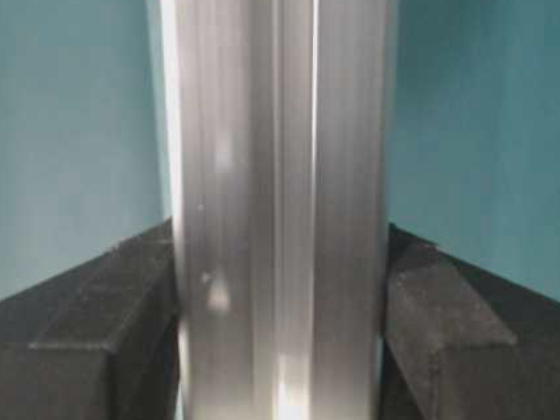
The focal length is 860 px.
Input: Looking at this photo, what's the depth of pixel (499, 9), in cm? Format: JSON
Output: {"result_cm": 28.8}
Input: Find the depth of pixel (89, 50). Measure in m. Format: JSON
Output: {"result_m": 0.282}
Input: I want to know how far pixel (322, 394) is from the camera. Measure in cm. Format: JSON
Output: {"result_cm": 12.8}
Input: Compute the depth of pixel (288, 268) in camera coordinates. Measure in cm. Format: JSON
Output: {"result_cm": 12.3}
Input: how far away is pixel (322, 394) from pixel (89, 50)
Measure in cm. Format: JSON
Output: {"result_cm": 18.7}
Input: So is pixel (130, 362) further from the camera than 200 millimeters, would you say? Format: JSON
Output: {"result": false}
